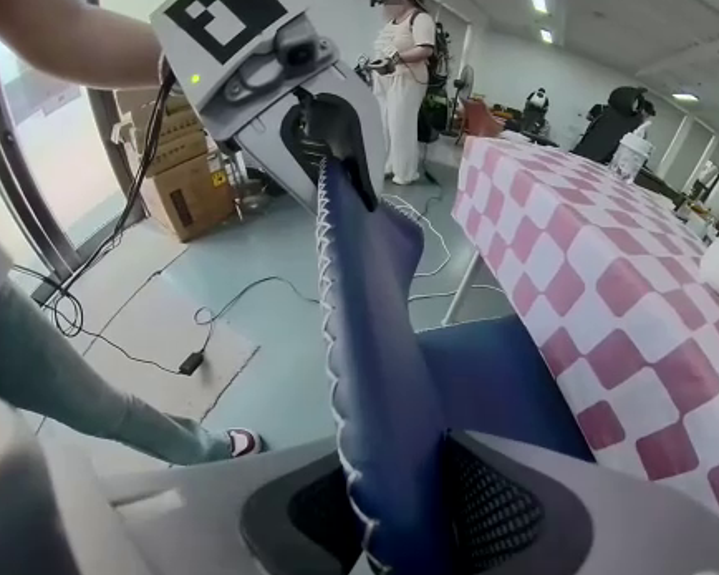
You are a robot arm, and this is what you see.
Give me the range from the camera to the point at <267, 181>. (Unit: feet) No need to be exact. 6 ft.
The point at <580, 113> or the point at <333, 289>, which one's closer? The point at <333, 289>.
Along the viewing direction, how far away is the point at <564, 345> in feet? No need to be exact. 1 ft.
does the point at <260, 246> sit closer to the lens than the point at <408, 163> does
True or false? True.
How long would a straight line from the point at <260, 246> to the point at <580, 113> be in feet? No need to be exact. 23 ft.
